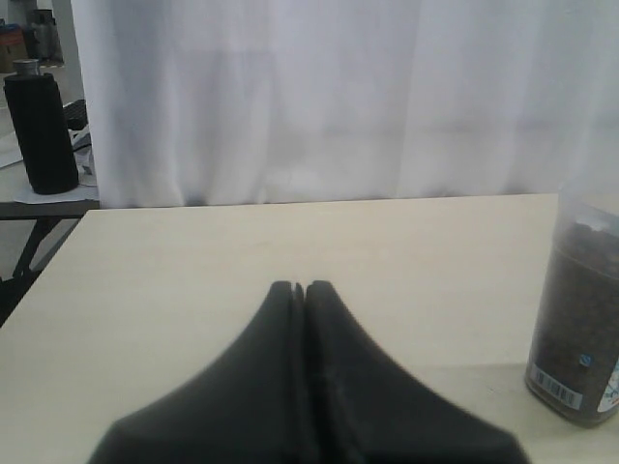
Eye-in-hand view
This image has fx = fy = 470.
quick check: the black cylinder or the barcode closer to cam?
barcode
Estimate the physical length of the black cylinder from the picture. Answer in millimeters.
187
